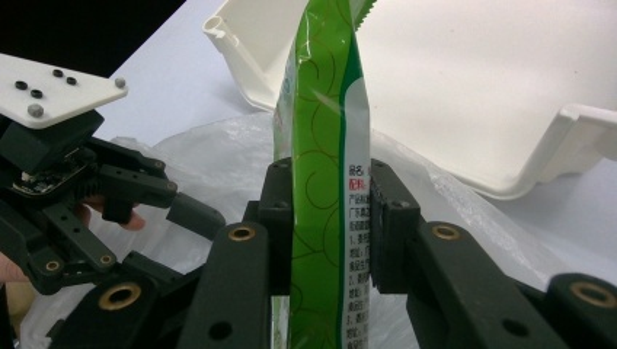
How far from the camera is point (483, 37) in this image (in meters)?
0.258

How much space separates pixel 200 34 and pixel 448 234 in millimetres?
450

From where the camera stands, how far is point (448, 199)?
0.665ft

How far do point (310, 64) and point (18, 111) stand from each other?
0.150 metres

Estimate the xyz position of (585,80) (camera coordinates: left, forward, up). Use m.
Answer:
(-0.186, 0.211, 0.063)

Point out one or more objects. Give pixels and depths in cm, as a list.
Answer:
- white bin (466, 87): 24.1 cm
- packet (325, 218): 7.9 cm

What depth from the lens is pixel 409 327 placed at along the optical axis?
176mm

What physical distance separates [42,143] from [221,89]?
0.699ft

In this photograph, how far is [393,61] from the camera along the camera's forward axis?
0.280 m

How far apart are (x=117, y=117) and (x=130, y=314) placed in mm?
421

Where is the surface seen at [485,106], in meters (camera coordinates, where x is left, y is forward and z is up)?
(-0.128, 0.228, 0.049)

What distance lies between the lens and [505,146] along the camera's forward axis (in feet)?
0.685

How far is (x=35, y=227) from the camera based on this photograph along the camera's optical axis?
0.529ft

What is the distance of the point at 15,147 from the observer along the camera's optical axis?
0.155 meters

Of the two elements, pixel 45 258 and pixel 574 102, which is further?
pixel 574 102

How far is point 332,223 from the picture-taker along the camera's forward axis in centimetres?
7.9

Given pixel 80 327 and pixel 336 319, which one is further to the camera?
pixel 336 319

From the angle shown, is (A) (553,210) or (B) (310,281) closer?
(B) (310,281)
